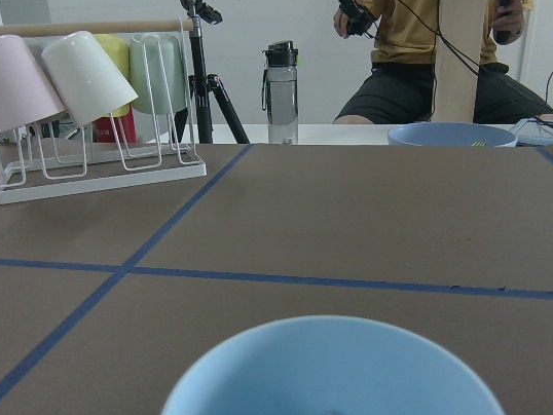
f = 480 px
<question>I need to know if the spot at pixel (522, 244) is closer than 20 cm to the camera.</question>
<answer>No.</answer>
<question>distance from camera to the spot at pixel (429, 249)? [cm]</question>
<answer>37.4</answer>
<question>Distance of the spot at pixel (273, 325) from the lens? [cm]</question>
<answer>13.5</answer>
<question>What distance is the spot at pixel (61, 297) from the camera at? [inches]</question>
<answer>12.9</answer>
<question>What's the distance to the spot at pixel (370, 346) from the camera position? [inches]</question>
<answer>5.3</answer>
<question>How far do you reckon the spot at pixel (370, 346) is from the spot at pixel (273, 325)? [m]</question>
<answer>0.028</answer>
